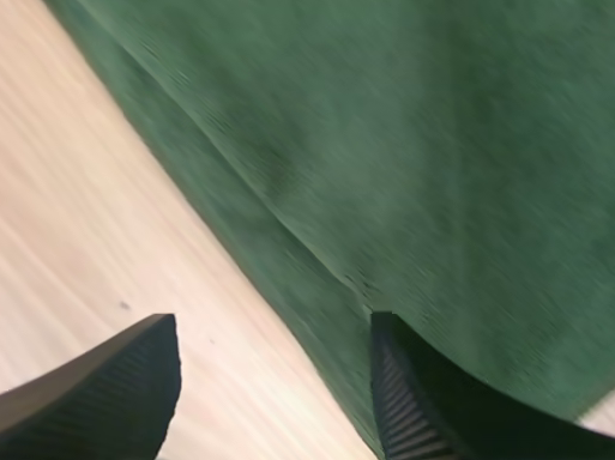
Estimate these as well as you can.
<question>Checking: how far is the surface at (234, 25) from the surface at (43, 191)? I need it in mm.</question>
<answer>roughly 109 millimetres</answer>
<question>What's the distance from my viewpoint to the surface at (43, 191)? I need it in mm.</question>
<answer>Roughly 204 millimetres.</answer>
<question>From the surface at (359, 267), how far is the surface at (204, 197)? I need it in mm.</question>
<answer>My estimate is 73 millimetres.</answer>
